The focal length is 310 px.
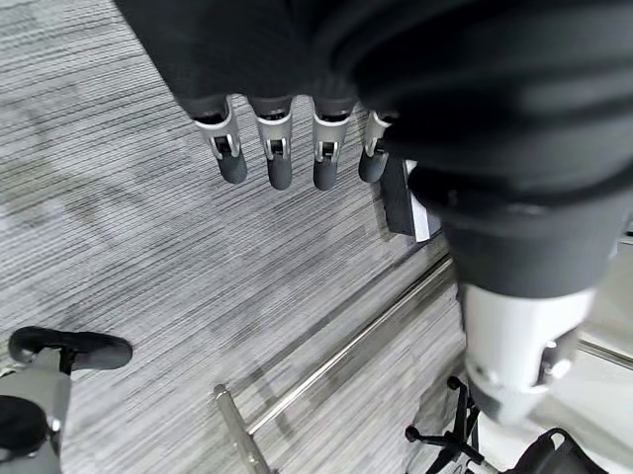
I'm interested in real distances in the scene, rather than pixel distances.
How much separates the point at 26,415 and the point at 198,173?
17.06 inches

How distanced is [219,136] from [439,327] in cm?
133.3

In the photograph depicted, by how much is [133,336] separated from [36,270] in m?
0.196

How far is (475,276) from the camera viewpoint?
0.213 feet

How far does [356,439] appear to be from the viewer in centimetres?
116.4

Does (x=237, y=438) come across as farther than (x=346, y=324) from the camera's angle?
No

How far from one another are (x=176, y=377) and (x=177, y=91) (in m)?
0.725

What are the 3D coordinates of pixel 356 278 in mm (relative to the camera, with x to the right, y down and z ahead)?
(103, 72, 932)

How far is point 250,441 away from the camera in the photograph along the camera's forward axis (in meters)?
0.595

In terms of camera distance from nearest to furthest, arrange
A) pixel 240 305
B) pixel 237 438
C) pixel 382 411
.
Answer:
pixel 237 438 < pixel 240 305 < pixel 382 411

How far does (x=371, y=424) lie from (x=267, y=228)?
3.005 ft

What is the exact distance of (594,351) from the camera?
98.3 cm

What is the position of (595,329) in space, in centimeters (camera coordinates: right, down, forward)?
(87.4, 23.7, 98.7)

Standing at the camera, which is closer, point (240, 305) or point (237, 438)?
point (237, 438)

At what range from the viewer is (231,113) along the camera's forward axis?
12.6 cm

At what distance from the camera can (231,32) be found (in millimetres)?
62

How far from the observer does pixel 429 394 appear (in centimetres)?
141.3

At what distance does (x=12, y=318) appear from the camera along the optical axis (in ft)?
1.612

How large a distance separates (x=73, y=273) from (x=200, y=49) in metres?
0.608

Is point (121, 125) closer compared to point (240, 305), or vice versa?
point (121, 125)

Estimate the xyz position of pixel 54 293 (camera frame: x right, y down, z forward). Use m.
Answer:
(-0.446, 0.064, 0.516)

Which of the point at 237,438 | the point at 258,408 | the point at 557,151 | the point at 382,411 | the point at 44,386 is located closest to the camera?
the point at 557,151

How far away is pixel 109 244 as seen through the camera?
543 mm
